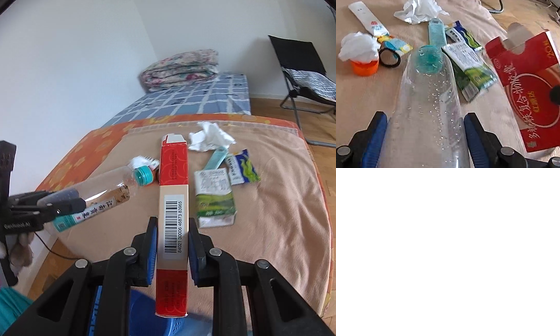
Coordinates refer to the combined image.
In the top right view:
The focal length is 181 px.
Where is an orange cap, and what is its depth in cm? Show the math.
Location: (365, 68)
Edges: (352, 69), (378, 68)
Size in pixels = √((378 - 352)² + (69 - 68)²) = 26 px
Real size ≈ 4.3 cm
Distance from the camera = focal length · real size / size in pixels = 181 · 4.3 / 26 = 29.9 cm
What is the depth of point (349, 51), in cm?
25.0
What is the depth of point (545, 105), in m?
0.165
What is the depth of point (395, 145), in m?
0.085
